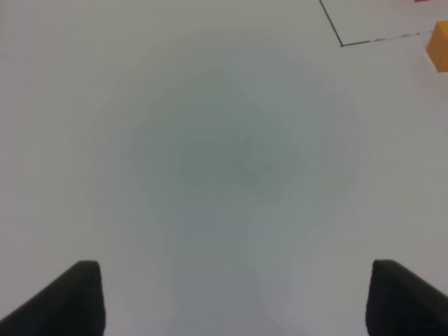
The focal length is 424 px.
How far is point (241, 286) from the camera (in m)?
0.357
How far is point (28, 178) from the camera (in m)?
0.435
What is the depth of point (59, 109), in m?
0.488
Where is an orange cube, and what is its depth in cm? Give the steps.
Position in the image: (439, 46)
Edges: (437, 22), (437, 70)
Size in pixels = 70 − 22 = 48 px
True size ≈ 5.5 cm
Depth = focal length × true size / size in pixels = 424 × 5.5 / 48 = 48.6 cm
